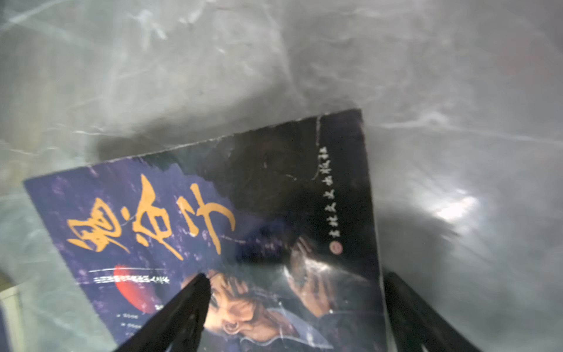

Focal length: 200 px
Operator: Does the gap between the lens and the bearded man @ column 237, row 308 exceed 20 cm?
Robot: Nope.
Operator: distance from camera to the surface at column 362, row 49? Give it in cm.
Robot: About 8.5 cm.
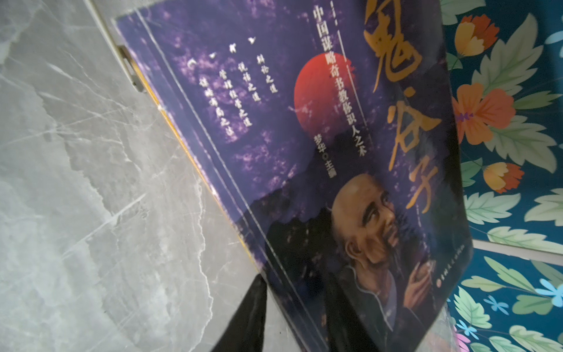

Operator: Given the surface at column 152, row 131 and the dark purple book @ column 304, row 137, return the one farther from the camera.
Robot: The surface at column 152, row 131.
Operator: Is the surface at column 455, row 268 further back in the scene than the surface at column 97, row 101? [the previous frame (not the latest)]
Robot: Nope.
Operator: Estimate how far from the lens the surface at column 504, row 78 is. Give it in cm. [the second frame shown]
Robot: 20.7 cm.
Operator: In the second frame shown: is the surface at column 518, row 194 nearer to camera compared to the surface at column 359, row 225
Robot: Nope.
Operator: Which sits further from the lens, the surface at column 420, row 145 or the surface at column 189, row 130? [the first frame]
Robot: The surface at column 189, row 130, it's more distant.
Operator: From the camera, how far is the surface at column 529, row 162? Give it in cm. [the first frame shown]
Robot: Close to 7.2 cm.
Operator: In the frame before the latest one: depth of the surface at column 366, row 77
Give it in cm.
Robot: About 8.6 cm from the camera.
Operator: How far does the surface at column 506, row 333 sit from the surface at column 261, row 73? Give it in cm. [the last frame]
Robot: That's roughly 51.4 cm.
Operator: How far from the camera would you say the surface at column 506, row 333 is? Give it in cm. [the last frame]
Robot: The depth is 31.9 cm.
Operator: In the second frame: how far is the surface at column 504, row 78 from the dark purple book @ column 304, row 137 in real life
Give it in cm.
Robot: I'd say 25.8 cm.
